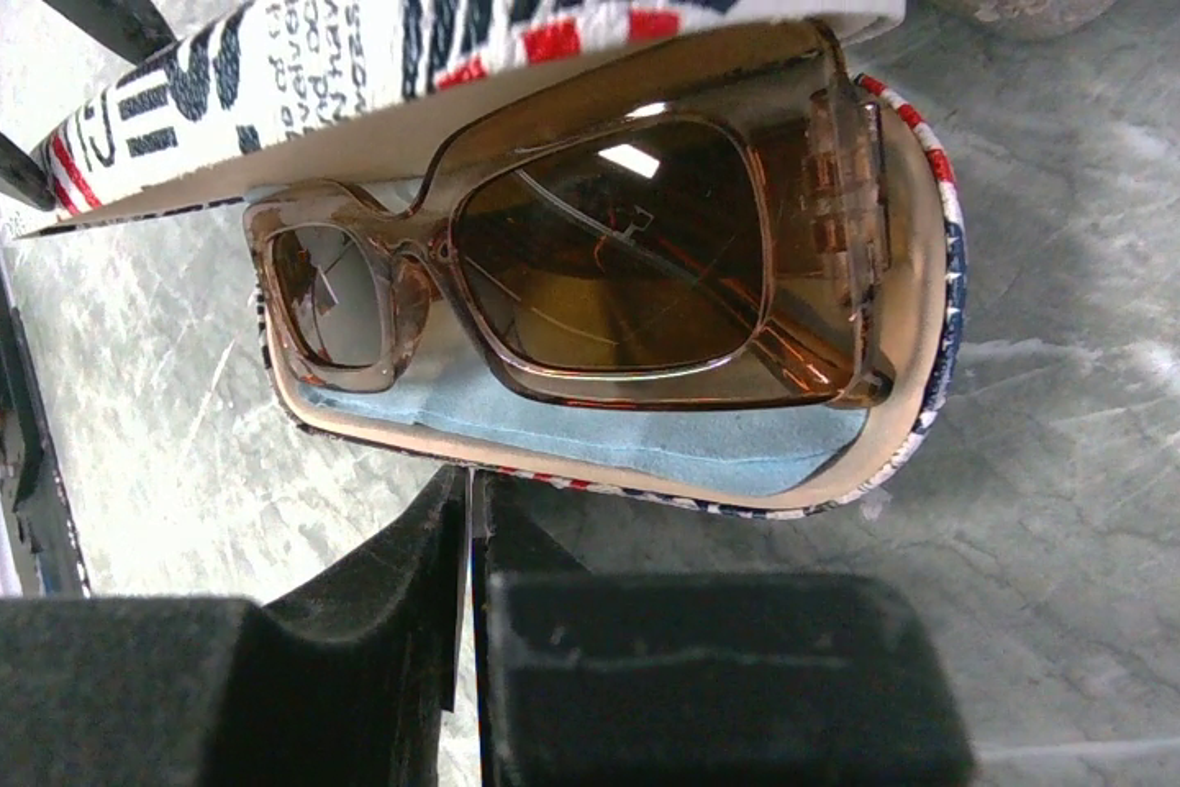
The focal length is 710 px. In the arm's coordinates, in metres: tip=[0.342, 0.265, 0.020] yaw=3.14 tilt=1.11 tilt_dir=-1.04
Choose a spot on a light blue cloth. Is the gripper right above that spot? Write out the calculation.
Light blue cloth: pixel (746, 451)
Where the gripper would land: (499, 476)
Gap right in the image ≈ 0.067 m
Gap up in the image ≈ 0.010 m
Image right, in the arm's axes = (cos(yaw), sin(yaw)) = (cos(3.14), sin(3.14)) = (-1.000, 0.002)
Image up, in the arm's axes = (-sin(yaw), cos(yaw)) = (-0.002, -1.000)
Move = gap right × image right + gap up × image up = 0.067 × (-1.000, 0.002) + 0.010 × (-0.002, -1.000) = (-0.067, -0.010) m
Goal = tip + move = (0.342, 0.265) + (-0.067, -0.010) = (0.275, 0.255) m
Distance to move = √((-0.067)² + (-0.010)²) = 0.068 m
Lined up (within 0.02 m)? 0.068 ≥ 0.02, so no
